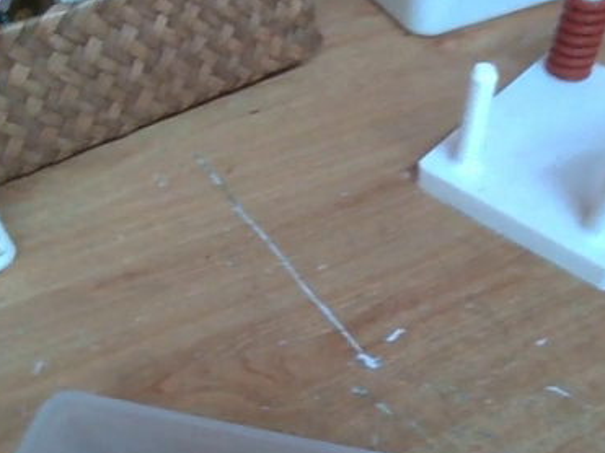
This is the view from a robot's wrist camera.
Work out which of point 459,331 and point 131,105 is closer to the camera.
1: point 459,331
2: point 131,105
1
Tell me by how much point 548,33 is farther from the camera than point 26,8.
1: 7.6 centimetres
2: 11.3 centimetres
2
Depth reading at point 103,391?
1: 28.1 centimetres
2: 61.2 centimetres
1
